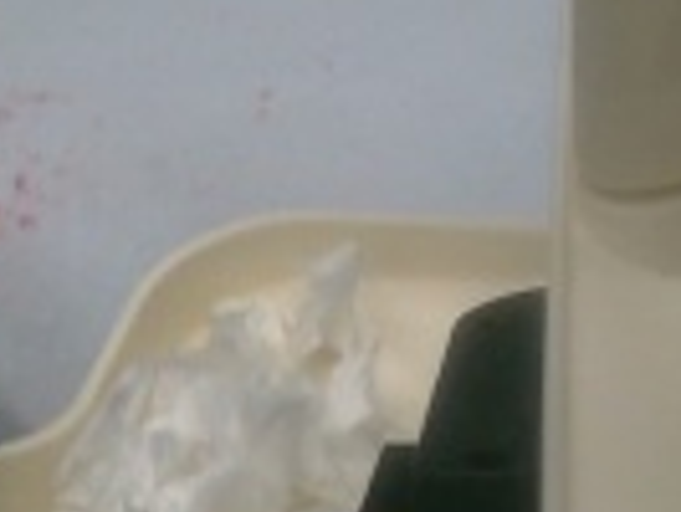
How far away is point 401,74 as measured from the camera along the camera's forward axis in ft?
1.171

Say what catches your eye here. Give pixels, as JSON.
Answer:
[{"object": "dustpan", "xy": [207, 289]}]

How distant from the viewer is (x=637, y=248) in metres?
0.095

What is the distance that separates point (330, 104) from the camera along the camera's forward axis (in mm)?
350

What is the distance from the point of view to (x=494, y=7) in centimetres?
38.4

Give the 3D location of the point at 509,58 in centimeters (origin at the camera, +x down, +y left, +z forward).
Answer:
(-6.2, -5.4, 35.2)

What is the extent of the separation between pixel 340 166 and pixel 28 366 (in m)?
0.097

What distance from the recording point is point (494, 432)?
8.6 cm

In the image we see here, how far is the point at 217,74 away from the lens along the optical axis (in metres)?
0.383

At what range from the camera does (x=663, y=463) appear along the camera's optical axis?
78 mm

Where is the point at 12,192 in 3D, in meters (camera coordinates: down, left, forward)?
(-0.017, 0.090, 0.348)

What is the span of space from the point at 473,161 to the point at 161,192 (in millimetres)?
88

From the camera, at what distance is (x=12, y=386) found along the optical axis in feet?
0.897
